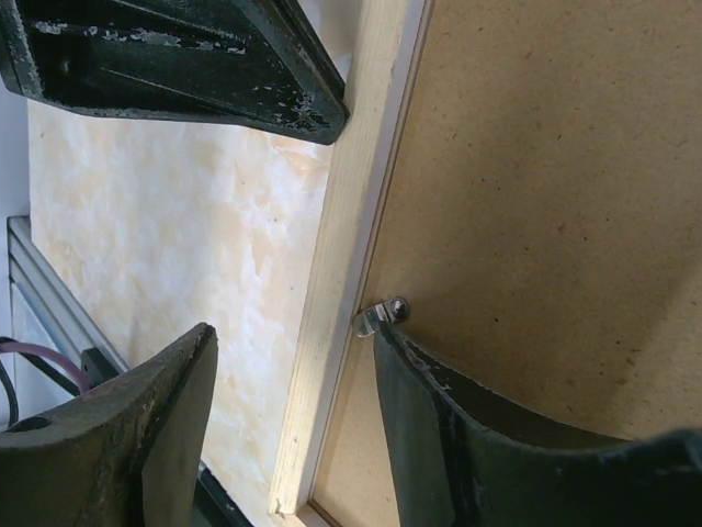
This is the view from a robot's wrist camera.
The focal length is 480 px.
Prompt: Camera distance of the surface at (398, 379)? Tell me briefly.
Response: About 11.9 cm from the camera.

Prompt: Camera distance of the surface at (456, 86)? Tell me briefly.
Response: About 12.6 cm from the camera.

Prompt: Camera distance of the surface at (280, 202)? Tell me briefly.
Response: About 19.1 cm from the camera.

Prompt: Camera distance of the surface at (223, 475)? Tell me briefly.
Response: About 25.6 cm from the camera.

